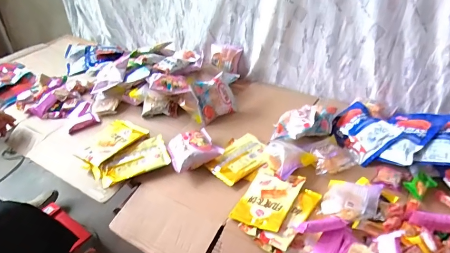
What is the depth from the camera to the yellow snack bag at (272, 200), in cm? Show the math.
Edges: (294, 175), (264, 230)
True size across the view ≈ 12.7 cm
Apparent size = sqrt((294 - 264)^2 + (230 - 175)^2) = 63 px
Focal length ≈ 310 px
Distance = focal length * true size / apparent size = 310 * 12.7 / 63 = 62.5 cm
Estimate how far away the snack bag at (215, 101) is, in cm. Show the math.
Edges: (194, 80), (209, 122)
True size across the view ≈ 12.6 cm
Apparent size = sqrt((209 - 194)^2 + (122 - 80)^2) = 45 px
Distance = focal length * true size / apparent size = 310 * 12.6 / 45 = 86.8 cm
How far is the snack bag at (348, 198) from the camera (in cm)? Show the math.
Edges: (322, 198), (378, 203)
True size across the view ≈ 10.9 cm
Apparent size = sqrt((378 - 322)^2 + (203 - 198)^2) = 56 px
Distance = focal length * true size / apparent size = 310 * 10.9 / 56 = 60.3 cm
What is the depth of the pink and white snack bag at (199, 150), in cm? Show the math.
Edges: (175, 171), (220, 147)
True size across the view ≈ 12.2 cm
Apparent size = sqrt((220 - 175)^2 + (171 - 147)^2) = 51 px
Distance = focal length * true size / apparent size = 310 * 12.2 / 51 = 74.2 cm
